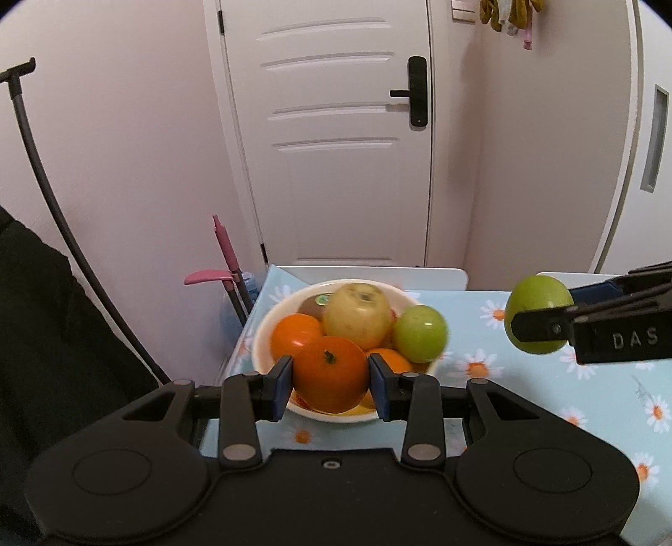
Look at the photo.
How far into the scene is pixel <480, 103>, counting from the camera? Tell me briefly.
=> It's about 36.0 in away.
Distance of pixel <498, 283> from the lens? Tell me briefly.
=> I'd estimate 37.5 in.
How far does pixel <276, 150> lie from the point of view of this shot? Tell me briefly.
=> It's 45.5 in away.
